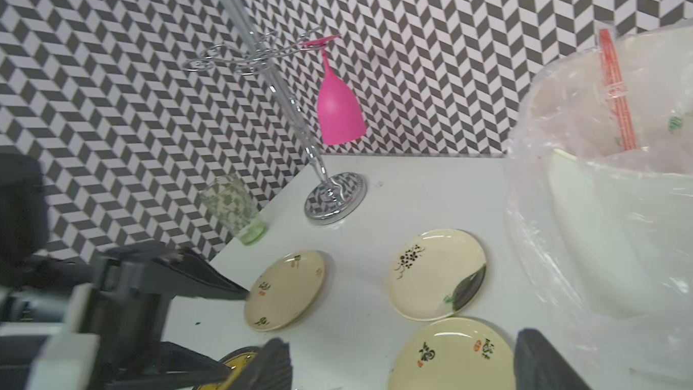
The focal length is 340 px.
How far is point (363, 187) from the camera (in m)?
0.73
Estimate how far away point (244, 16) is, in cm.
82.4
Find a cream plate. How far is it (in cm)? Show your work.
Location: (439, 266)
Edge pixels: (398, 312), (473, 237)
Apparent size = sqrt((473 - 398)^2 + (312 - 237)^2) = 106 px
True size: about 14.9 cm
Distance = focal length * true size / apparent size = 340 * 14.9 / 106 = 47.8 cm
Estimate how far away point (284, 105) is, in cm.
87.6
